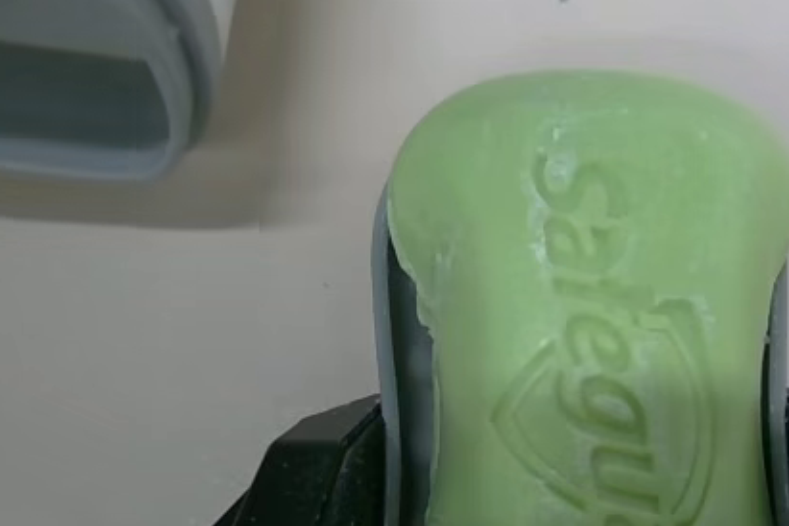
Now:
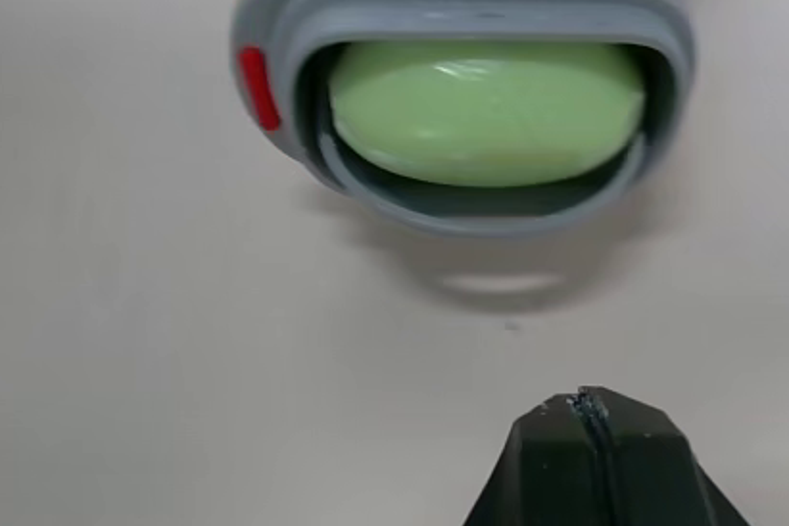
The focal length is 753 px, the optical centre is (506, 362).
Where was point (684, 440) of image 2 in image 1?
on the gripper
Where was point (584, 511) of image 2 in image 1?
on the gripper
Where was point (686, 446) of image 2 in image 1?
on the gripper
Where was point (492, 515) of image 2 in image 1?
on the gripper
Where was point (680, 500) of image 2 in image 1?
on the gripper
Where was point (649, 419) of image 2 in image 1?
on the gripper
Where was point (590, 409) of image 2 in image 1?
on the gripper
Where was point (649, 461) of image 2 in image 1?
on the gripper
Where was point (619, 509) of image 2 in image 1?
on the gripper
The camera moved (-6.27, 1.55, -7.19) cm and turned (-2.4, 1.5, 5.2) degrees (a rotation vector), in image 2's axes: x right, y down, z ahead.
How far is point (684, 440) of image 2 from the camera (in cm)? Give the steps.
Same point in image 1: it moves with the camera, so can't triangulate
Depth by eye ≈ 7.5 cm
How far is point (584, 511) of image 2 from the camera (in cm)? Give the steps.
Same point in image 1: it moves with the camera, so can't triangulate
Depth by eye ≈ 6.6 cm
